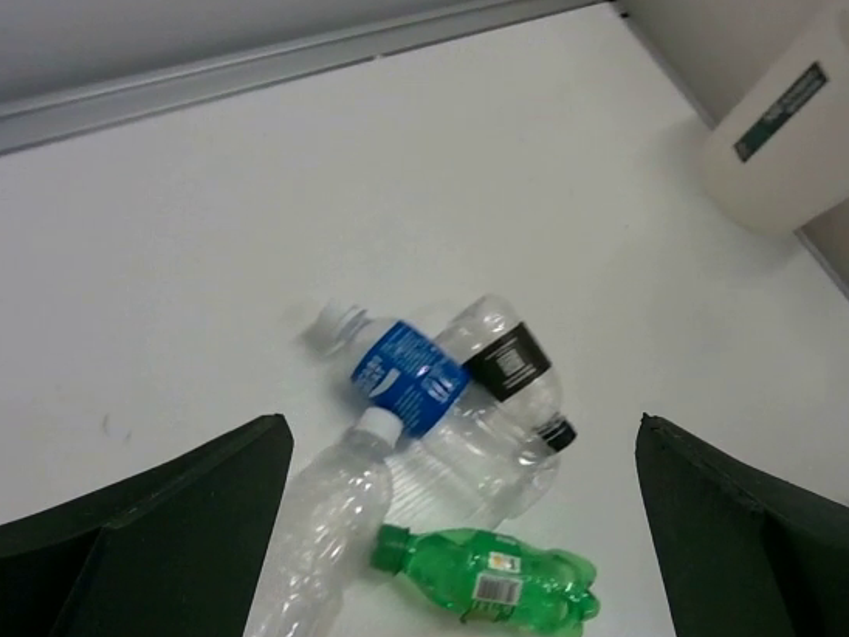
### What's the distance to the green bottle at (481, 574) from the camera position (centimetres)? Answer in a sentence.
The camera is separated from the green bottle at (481, 574) by 39.1 centimetres.

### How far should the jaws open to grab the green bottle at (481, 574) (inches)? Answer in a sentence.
From the image, the width of the green bottle at (481, 574) is estimated at 2.2 inches.

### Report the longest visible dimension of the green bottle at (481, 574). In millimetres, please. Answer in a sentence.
Measured end to end, the green bottle at (481, 574) is approximately 162 millimetres.

